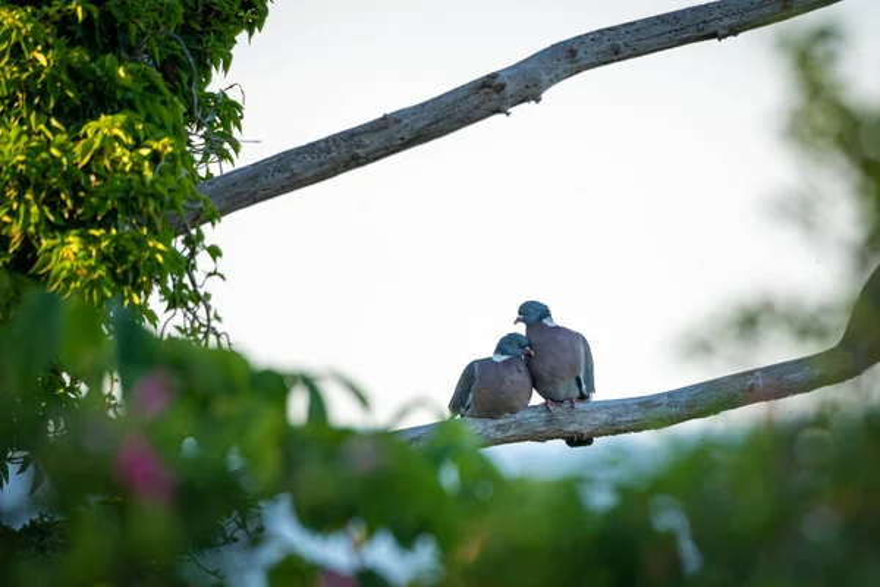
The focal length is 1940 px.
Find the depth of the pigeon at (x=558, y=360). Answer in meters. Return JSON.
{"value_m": 4.51}
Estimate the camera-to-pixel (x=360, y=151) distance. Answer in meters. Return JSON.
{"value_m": 3.85}
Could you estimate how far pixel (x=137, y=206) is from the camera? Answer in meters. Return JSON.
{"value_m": 3.80}
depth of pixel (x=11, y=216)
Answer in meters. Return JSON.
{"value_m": 3.82}
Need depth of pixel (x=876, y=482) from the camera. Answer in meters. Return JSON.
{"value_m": 2.07}
